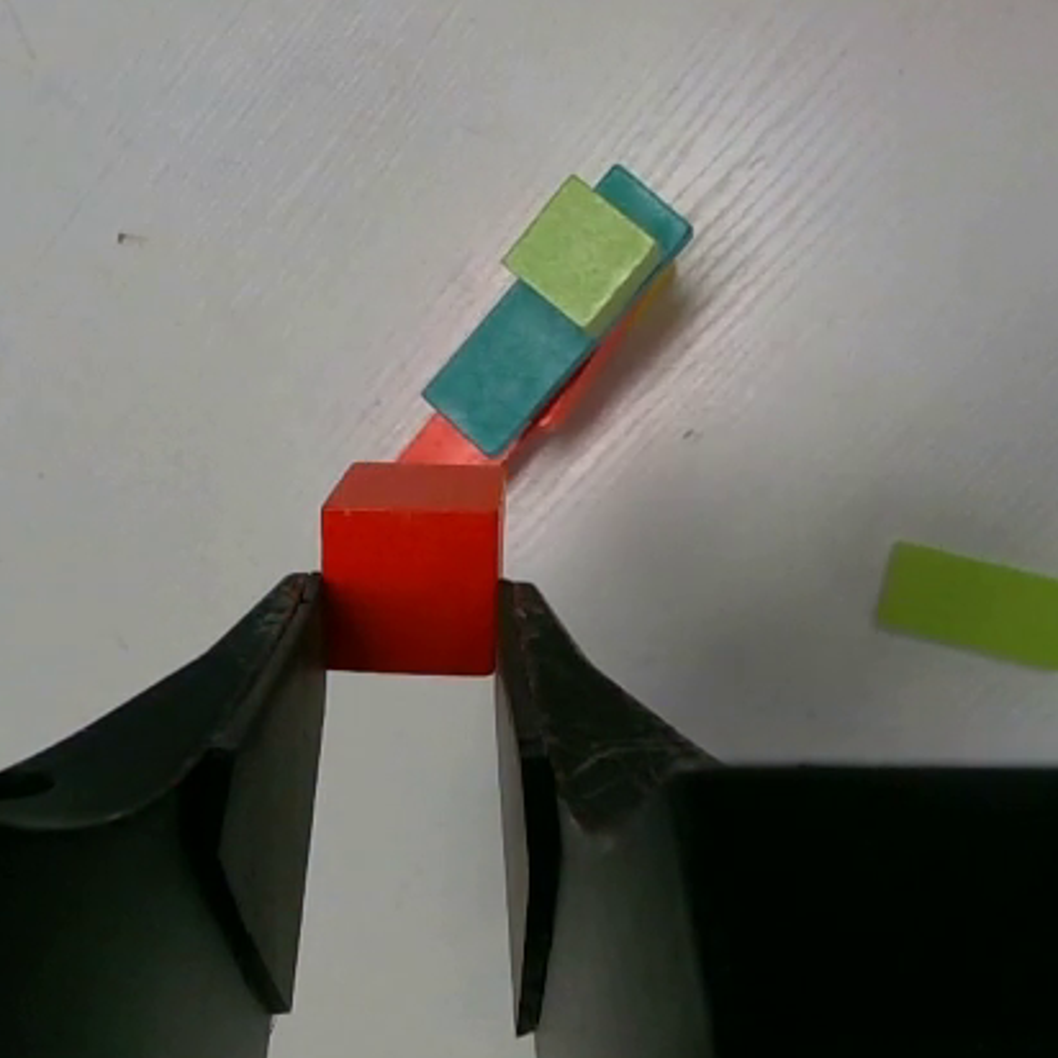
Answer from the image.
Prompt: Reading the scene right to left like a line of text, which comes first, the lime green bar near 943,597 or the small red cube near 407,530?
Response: the lime green bar

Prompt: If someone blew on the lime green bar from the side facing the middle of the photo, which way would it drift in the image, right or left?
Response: right

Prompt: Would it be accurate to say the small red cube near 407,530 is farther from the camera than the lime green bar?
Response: no

